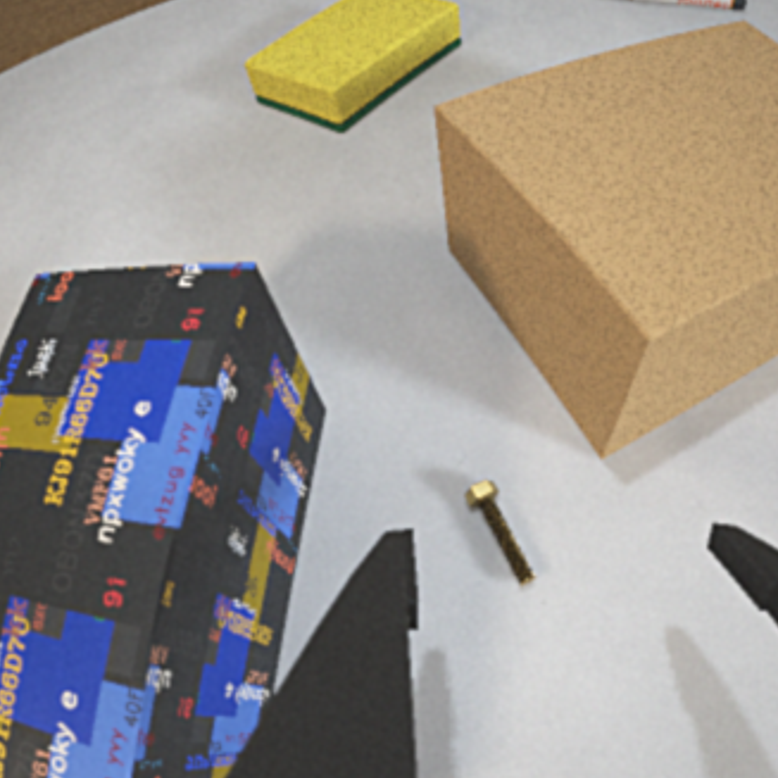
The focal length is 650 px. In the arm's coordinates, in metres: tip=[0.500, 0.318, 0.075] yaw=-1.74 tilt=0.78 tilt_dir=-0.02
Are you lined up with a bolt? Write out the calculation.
Bolt: pixel (500, 529)
Where the gripper would land, going straight down: (540, 600)
Offset right in the image ≈ -0.012 m
Offset up in the image ≈ 0.021 m
Image right, in the arm's axes = (cos(yaw), sin(yaw)) = (cos(-1.74), sin(-1.74)) = (-0.168, -0.986)
Image up, in the arm's axes = (-sin(yaw), cos(yaw)) = (0.986, -0.168)
Move = offset right × image right + offset up × image up = -0.012 × (-0.168, -0.986) + 0.021 × (0.986, -0.168) = (0.023, 0.008) m
Target = tip + move = (0.500, 0.318) + (0.023, 0.008) = (0.523, 0.326) m
Distance to move = √(0.023² + 0.008²) = 0.024 m
Lined up (within 0.02 m)? 0.024 ≥ 0.02, so no
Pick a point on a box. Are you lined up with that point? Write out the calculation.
Box: pixel (669, 217)
Where the gripper would land, going straight down: (540, 600)
Offset right in the image ≈ 0.039 m
Offset up in the image ≈ 0.085 m
Image right, in the arm's axes = (cos(yaw), sin(yaw)) = (cos(-1.74), sin(-1.74)) = (-0.168, -0.986)
Image up, in the arm's axes = (-sin(yaw), cos(yaw)) = (0.986, -0.168)
Move = offset right × image right + offset up × image up = 0.039 × (-0.168, -0.986) + 0.085 × (0.986, -0.168) = (0.077, -0.053) m
Target = tip + move = (0.500, 0.318) + (0.077, -0.053) = (0.577, 0.265) m
Distance to move = √(0.077² + (-0.053)²) = 0.093 m
Lined up (within 0.02 m)? 0.093 ≥ 0.02, so no
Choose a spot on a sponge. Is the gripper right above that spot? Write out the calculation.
Sponge: pixel (353, 55)
Where the gripper would land, going straight down: (540, 600)
Offset right in the image ≈ -0.062 m
Offset up in the image ≈ 0.253 m
Image right, in the arm's axes = (cos(yaw), sin(yaw)) = (cos(-1.74), sin(-1.74)) = (-0.168, -0.986)
Image up, in the arm's axes = (-sin(yaw), cos(yaw)) = (0.986, -0.168)
Move = offset right × image right + offset up × image up = -0.062 × (-0.168, -0.986) + 0.253 × (0.986, -0.168) = (0.260, 0.019) m
Target = tip + move = (0.500, 0.318) + (0.260, 0.019) = (0.760, 0.337) m
Distance to move = √(0.260² + 0.019²) = 0.261 m
Lined up (within 0.02 m)? 0.261 ≥ 0.02, so no
